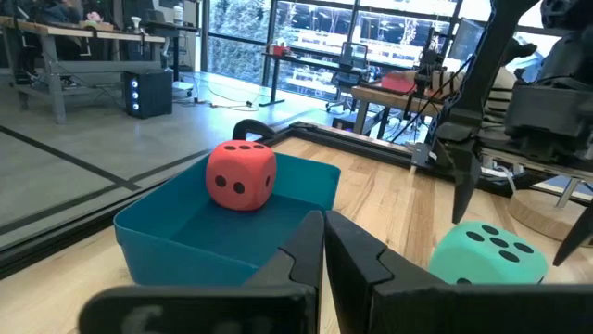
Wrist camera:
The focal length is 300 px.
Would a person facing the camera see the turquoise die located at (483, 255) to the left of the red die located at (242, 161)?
yes
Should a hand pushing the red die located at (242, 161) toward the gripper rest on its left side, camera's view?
yes
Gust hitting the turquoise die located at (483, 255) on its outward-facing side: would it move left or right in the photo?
left
